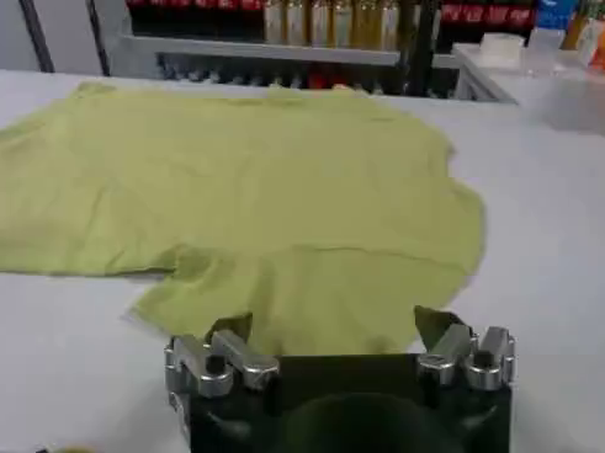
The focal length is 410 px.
**depth from camera for the spot at pixel (x=54, y=372)**
The range from the camera to the spot at pixel (x=54, y=372) is 0.221m.

**Quick one: depth of the spot at pixel (x=573, y=244)?**
From where the picture was taken, the spot at pixel (x=573, y=244) is about 0.327m away.

**As seen in the photo, which lies farther from the camera: the spot at pixel (x=301, y=345) or the spot at pixel (x=210, y=236)?**
From the camera's viewpoint, the farther of the spot at pixel (x=301, y=345) and the spot at pixel (x=210, y=236) is the spot at pixel (x=210, y=236).

**Can you see whether the spot at pixel (x=86, y=302) or the spot at pixel (x=129, y=400) is farther from the camera?**
Seen from the camera, of the spot at pixel (x=86, y=302) and the spot at pixel (x=129, y=400) the further one is the spot at pixel (x=86, y=302).

**Can you tell how far the spot at pixel (x=115, y=187) is from the camera?**
From where the picture was taken, the spot at pixel (x=115, y=187) is about 0.387m away.

**For the log: distance between the spot at pixel (x=573, y=244) and the spot at pixel (x=86, y=302)?**
distance from the spot at pixel (x=573, y=244) to the spot at pixel (x=86, y=302) is roughly 0.371m

